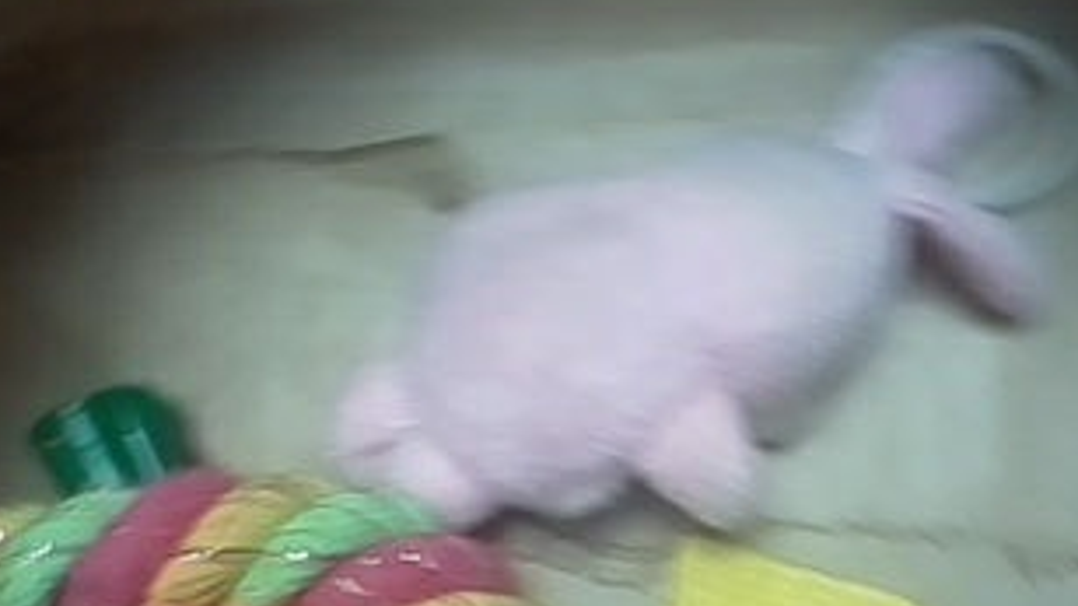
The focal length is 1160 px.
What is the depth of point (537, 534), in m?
0.166
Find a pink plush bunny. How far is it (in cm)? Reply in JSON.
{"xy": [624, 331], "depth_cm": 13.9}
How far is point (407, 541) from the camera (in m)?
0.144
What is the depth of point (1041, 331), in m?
0.170
